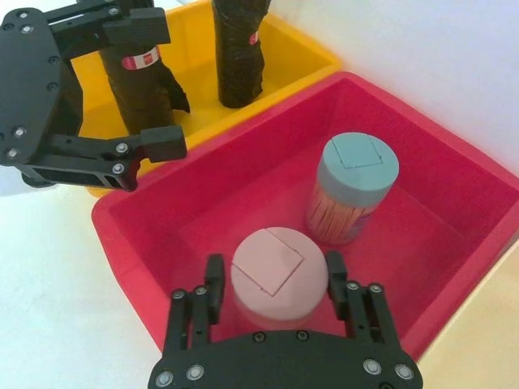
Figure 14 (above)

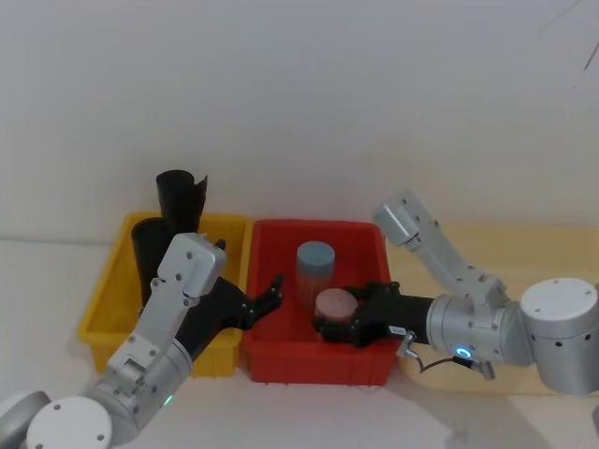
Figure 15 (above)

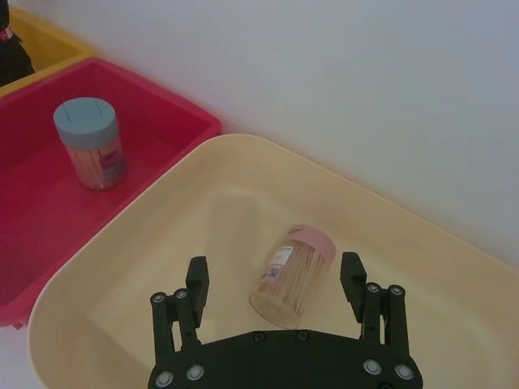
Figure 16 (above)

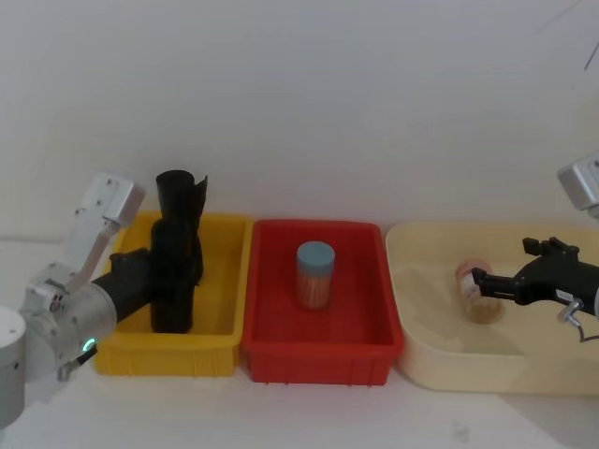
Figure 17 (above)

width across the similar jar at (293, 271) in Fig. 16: 0.046 m
